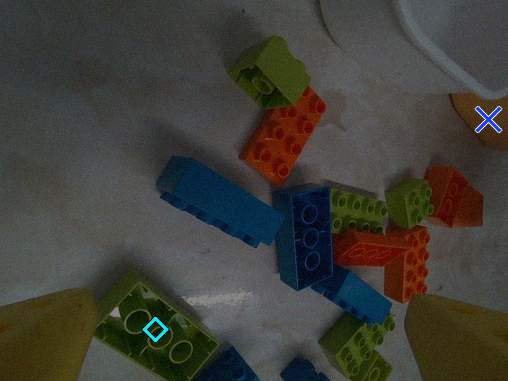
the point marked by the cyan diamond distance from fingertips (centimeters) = 8.6
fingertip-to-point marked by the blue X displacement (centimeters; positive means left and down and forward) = (-21.7, -0.9, 21.5)
